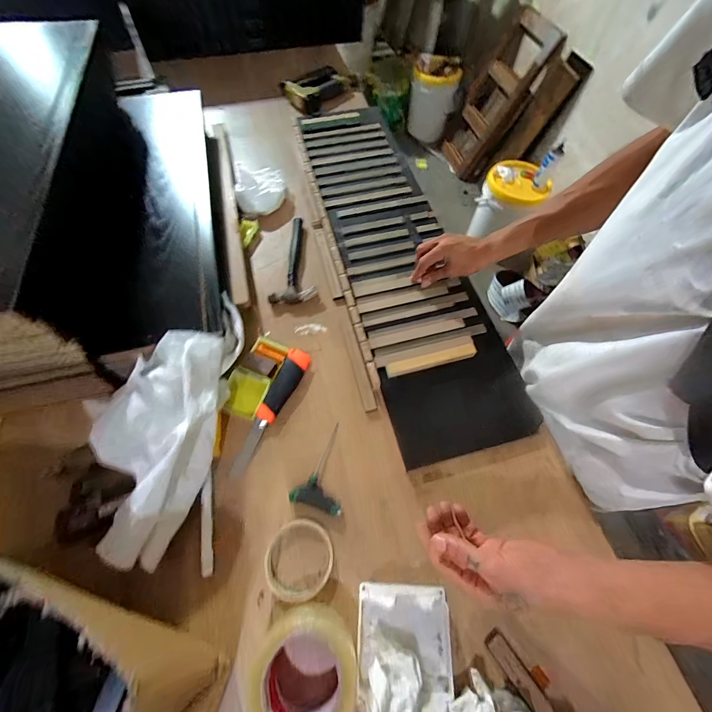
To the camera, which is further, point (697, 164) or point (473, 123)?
point (473, 123)

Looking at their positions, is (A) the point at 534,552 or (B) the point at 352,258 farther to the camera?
(B) the point at 352,258

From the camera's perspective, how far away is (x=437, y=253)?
54.5 centimetres

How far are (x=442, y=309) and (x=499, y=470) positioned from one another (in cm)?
28.4

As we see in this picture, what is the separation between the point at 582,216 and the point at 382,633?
23.80 inches

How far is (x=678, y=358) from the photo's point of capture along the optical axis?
224mm

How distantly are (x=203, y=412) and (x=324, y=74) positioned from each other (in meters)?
1.083

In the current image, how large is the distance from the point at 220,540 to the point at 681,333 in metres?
0.533

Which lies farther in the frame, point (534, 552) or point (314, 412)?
point (314, 412)

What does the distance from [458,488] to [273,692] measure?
31.7cm

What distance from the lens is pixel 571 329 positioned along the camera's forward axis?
37.6cm

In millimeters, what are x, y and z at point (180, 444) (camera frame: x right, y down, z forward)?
(-226, 114, 403)

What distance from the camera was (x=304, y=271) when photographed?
621 mm

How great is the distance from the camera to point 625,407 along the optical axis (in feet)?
0.956

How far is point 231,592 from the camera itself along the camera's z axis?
0.401 metres

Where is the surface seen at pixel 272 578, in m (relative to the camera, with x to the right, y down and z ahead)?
(-0.109, 0.290, 0.406)

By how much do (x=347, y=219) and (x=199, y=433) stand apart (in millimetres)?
521

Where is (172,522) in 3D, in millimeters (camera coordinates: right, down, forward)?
(-237, 215, 402)

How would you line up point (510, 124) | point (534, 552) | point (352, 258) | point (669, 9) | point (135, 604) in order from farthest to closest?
point (510, 124) → point (669, 9) → point (352, 258) → point (135, 604) → point (534, 552)

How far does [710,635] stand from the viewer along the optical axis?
0.245 meters

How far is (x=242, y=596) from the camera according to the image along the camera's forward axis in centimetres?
40.1

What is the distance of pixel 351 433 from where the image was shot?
0.488 metres

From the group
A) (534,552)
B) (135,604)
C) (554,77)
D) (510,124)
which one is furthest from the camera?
(510,124)
